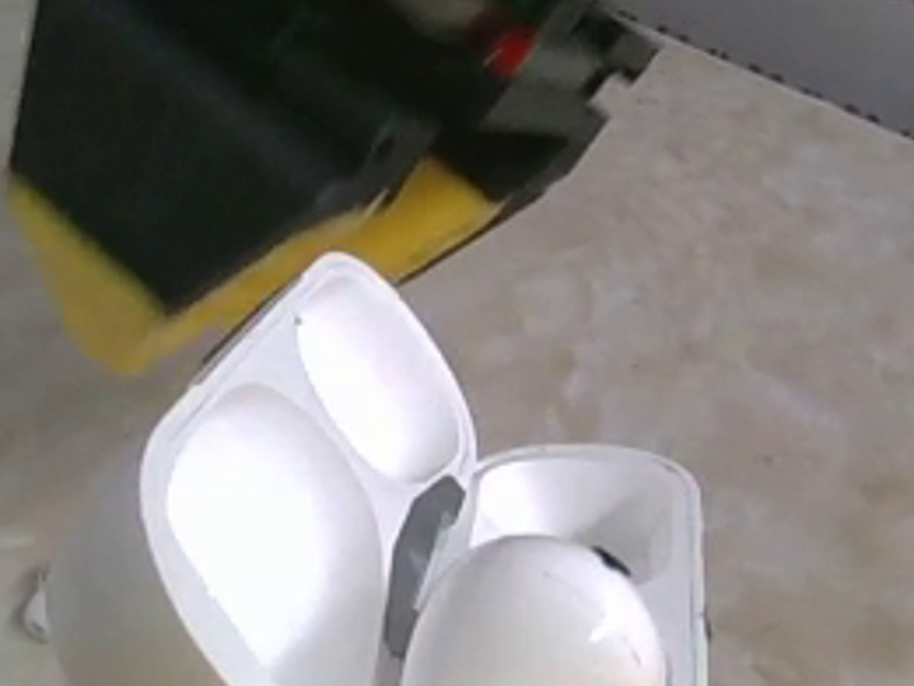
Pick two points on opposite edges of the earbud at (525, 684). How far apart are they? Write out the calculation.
Actual size ≈ 1.5 cm
Edge pixels: (400, 684), (663, 684)
Size in pixels = 663 - 400 = 263 px
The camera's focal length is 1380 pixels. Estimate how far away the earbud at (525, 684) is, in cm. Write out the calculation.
Distance from the camera = focal length · actual size / size in pixels = 1380 · 1.5 / 263 = 7.9 cm
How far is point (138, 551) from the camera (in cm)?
7.0
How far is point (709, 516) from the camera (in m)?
0.42
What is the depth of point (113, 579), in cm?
7.1
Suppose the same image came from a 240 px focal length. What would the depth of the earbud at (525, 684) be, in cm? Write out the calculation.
Distance from the camera = focal length · actual size / size in pixels = 240 · 1.5 / 263 = 1.4 cm
